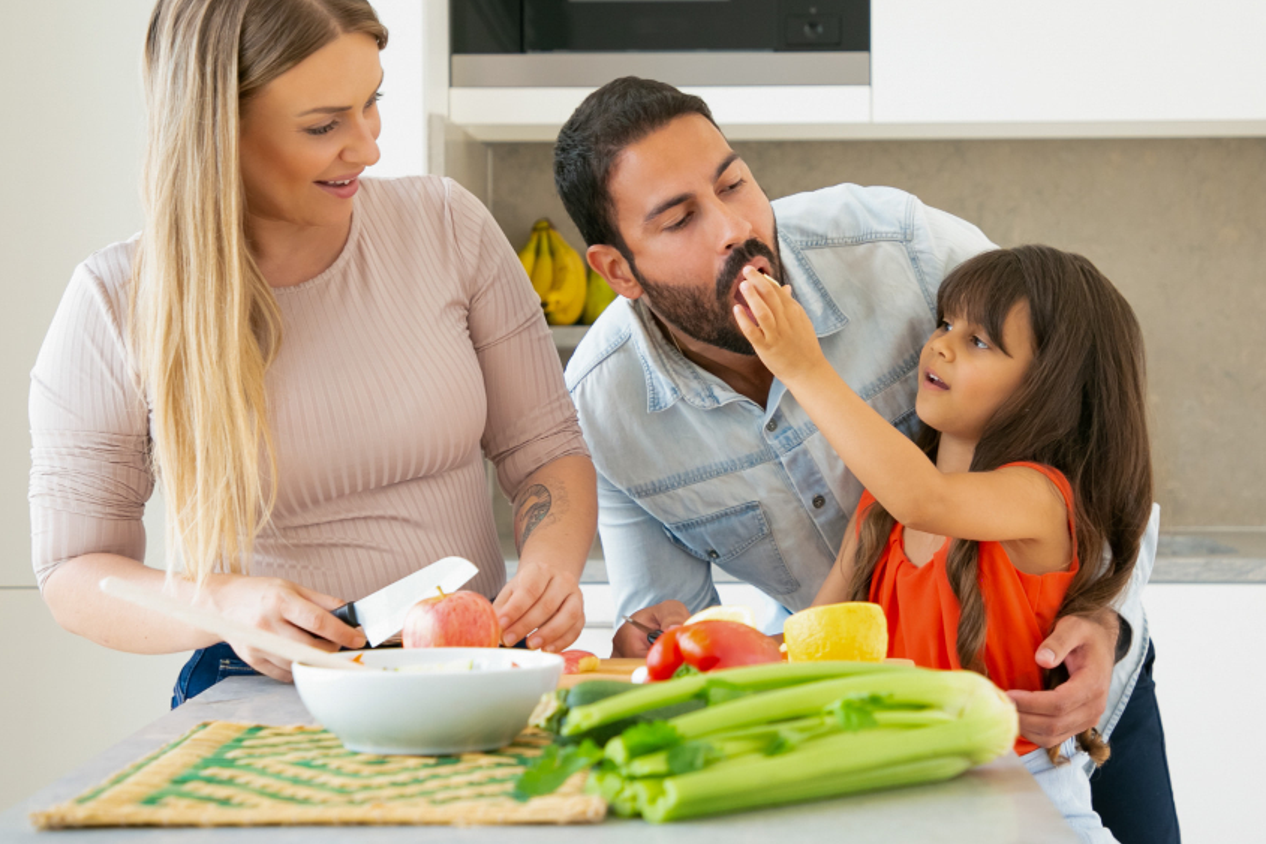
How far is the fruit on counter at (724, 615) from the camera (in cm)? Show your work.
Edge pixels: (683, 623), (755, 626)
Real span ≈ 5.5 cm
Apparent span = sqrt((755 - 683)^2 + (626 - 623)^2) = 72 px
Focal length ≈ 1280 px
Distance from the camera = focal length * real span / apparent span = 1280 * 5.5 / 72 = 97.8 cm
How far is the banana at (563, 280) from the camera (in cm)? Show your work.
Edge pixels: (556, 229), (554, 325)
Real span ≈ 19.7 cm
Apparent span = sqrt((556 - 554)^2 + (325 - 229)^2) = 96 px
Distance from the camera = focal length * real span / apparent span = 1280 * 19.7 / 96 = 262.7 cm
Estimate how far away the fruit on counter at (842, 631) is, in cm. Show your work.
Edge pixels: (783, 631), (887, 631)
Real span ≈ 7.2 cm
Apparent span = 887 - 783 = 104 px
Distance from the camera = focal length * real span / apparent span = 1280 * 7.2 / 104 = 88.6 cm
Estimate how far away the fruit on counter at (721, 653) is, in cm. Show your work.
Edge pixels: (646, 665), (778, 645)
Real span ≈ 9.0 cm
Apparent span = sqrt((778 - 646)^2 + (665 - 645)^2) = 134 px
Distance from the camera = focal length * real span / apparent span = 1280 * 9.0 / 134 = 86.0 cm
